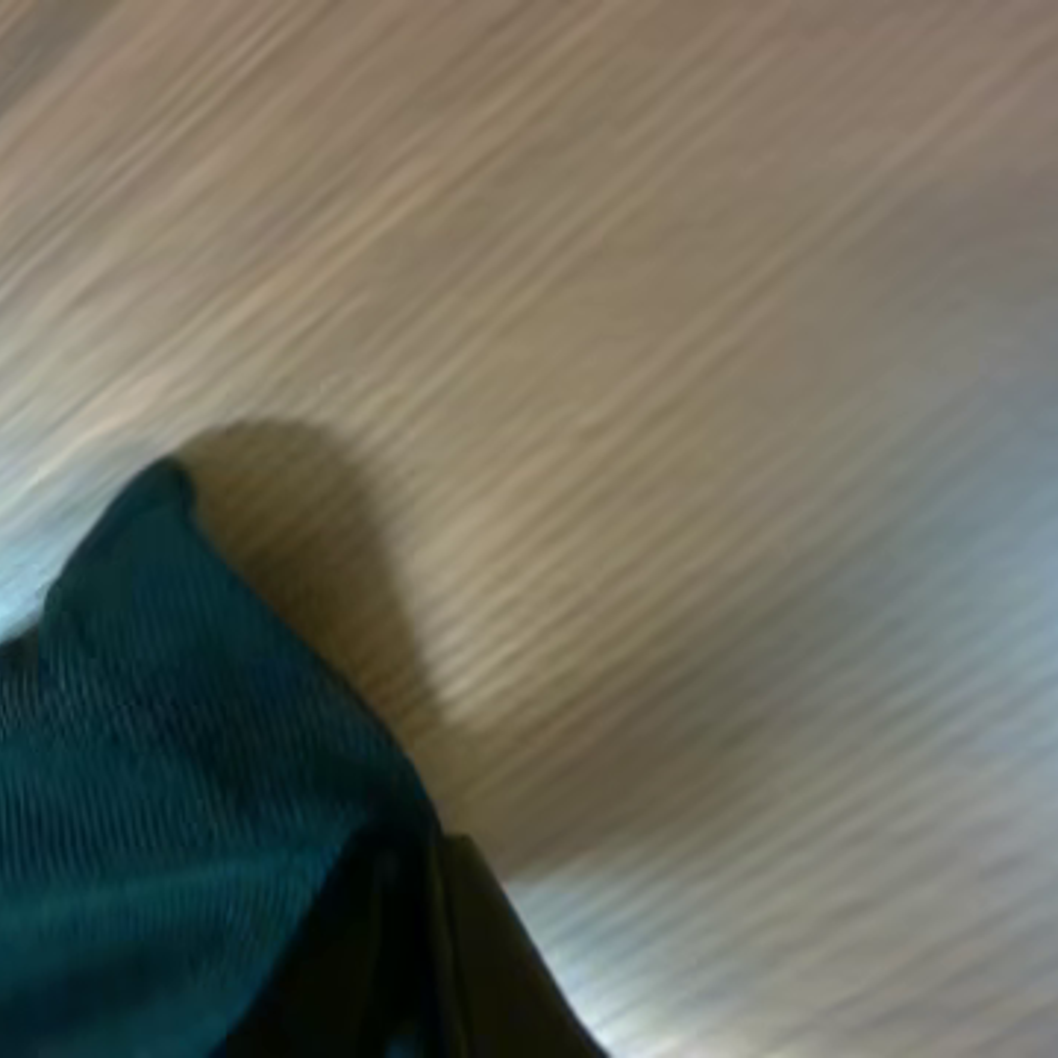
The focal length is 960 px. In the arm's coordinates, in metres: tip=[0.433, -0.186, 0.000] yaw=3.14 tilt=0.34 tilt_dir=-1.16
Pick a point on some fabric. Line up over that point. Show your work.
Fabric: at (116, 862)
Spot straight below the gripper: (412, 846)
Offset right in the picture ≈ -0.031 m
Offset up in the picture ≈ -0.002 m
Picture right, in the arm's axes = (cos(yaw), sin(yaw)) = (cos(3.14), sin(3.14)) = (-1.000, 0.002)
Picture up, in the arm's axes = (-sin(yaw), cos(yaw)) = (-0.002, -1.000)
Move = offset right * picture right + offset up * picture up = -0.031 * (-1.000, 0.002) + (-0.002) * (-0.002, -1.000) = (0.031, 0.002) m
Goal = tip + move = (0.433, -0.186) + (0.031, 0.002) = (0.464, -0.184) m
Distance to move = sqrt(0.031^2 + 0.002^2) = 0.031 m
Lined up already (within 0.02 m)? 0.031 >= 0.02, so no
